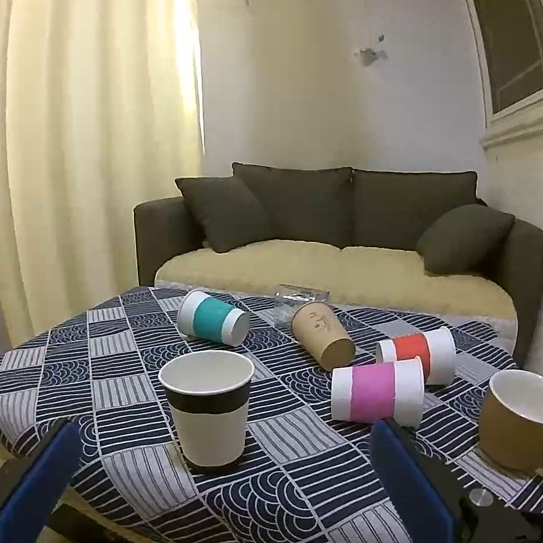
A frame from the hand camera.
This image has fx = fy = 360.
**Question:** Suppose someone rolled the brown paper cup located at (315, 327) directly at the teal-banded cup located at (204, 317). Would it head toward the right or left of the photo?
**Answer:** left

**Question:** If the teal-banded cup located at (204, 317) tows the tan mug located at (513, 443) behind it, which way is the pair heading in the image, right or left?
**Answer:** left

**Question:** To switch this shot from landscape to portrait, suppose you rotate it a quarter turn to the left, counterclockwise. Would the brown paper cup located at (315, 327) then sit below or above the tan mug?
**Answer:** below

